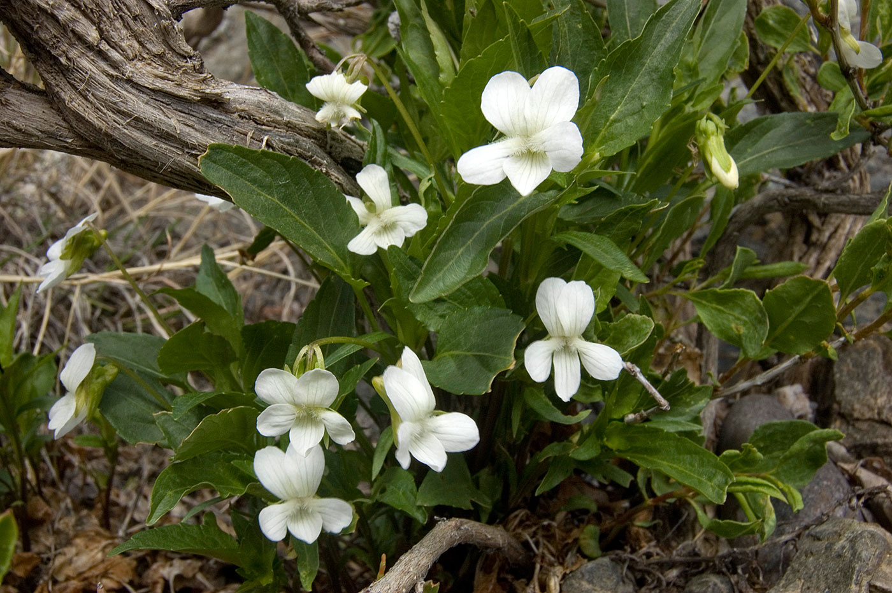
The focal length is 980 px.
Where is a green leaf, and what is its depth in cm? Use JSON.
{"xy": [287, 200], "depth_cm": 18.7}
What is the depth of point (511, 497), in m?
0.221
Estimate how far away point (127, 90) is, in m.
0.196
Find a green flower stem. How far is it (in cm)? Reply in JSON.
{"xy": [413, 131], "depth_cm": 20.4}
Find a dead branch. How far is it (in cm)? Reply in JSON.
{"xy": [784, 205], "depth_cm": 26.1}
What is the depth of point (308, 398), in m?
0.172
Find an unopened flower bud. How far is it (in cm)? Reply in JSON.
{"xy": [716, 150], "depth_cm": 19.1}
